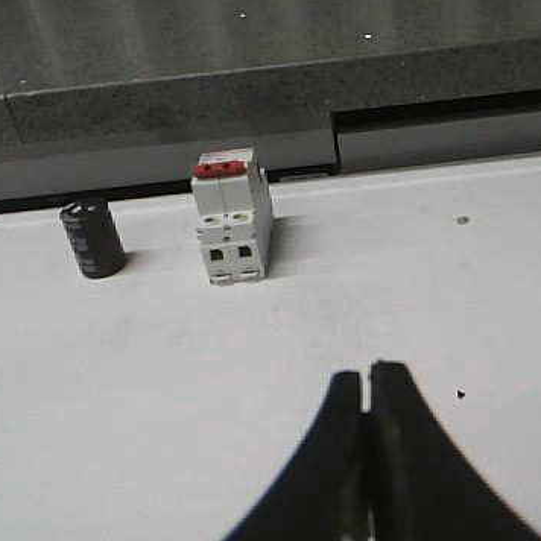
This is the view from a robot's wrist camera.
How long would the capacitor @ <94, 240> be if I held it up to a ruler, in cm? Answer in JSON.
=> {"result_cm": 5.2}
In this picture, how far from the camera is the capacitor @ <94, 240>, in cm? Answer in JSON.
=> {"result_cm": 47.8}
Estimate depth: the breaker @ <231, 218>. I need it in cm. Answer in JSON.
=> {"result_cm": 45.4}
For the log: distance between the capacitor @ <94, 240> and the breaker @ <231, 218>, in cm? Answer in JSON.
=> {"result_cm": 9.5}
